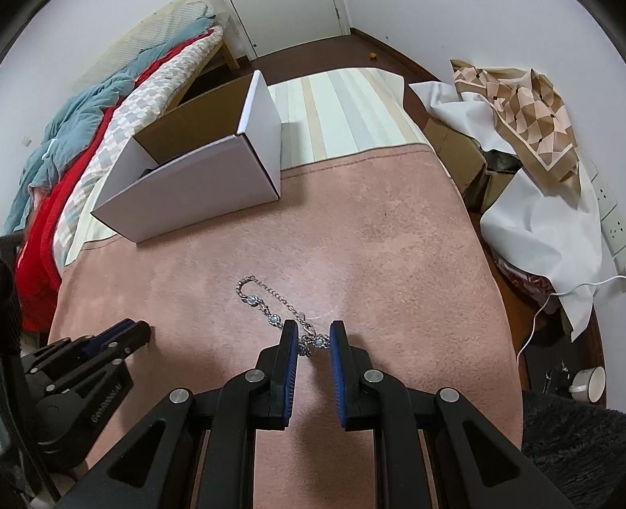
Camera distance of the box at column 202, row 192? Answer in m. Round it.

0.18 meters

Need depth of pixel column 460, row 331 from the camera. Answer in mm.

124 millimeters

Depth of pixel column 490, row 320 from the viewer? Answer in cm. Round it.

12 centimeters

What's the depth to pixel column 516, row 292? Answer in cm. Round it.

48 centimeters

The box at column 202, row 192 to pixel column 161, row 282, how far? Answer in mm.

91 millimeters

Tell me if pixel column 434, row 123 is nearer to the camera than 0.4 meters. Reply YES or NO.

NO

